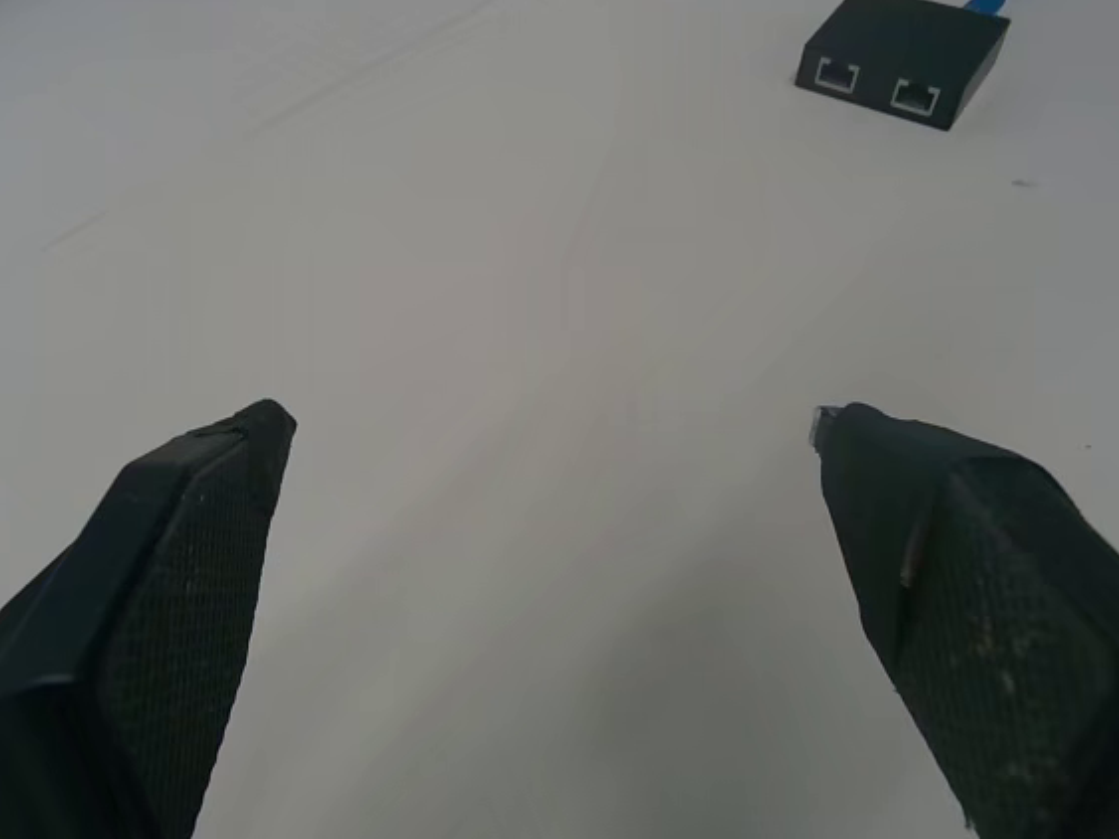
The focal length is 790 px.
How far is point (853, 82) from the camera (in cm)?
27.3
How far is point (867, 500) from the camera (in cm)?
8.6
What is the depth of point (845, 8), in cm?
28.5
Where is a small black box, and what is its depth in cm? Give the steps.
Location: (899, 54)
Opposite edges: (819, 28), (985, 77)
Apparent size = √((985 - 819)² + (77 - 28)²) = 173 px
Physical size ≈ 5.8 cm
Depth = focal length · physical size / apparent size = 790 · 5.8 / 173 = 26.5 cm
